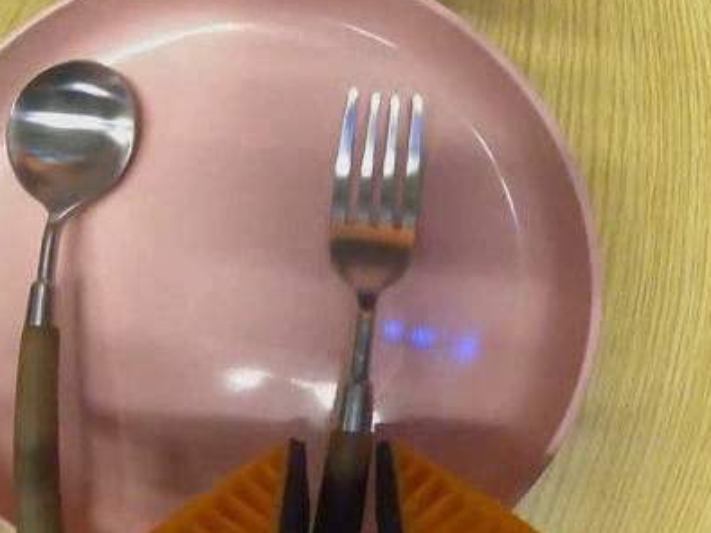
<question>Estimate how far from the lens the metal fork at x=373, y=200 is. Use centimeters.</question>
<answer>Approx. 16.4 centimeters.</answer>
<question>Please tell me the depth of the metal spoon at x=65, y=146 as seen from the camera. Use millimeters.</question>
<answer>Approx. 159 millimeters.</answer>
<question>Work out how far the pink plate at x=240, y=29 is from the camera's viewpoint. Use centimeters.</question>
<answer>Approx. 16.8 centimeters.</answer>
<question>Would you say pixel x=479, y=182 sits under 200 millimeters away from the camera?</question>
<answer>Yes.</answer>
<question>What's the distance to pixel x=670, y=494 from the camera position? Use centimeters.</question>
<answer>Approx. 16.5 centimeters.</answer>
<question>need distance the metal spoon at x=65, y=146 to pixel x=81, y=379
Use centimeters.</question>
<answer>Approx. 8.1 centimeters.</answer>
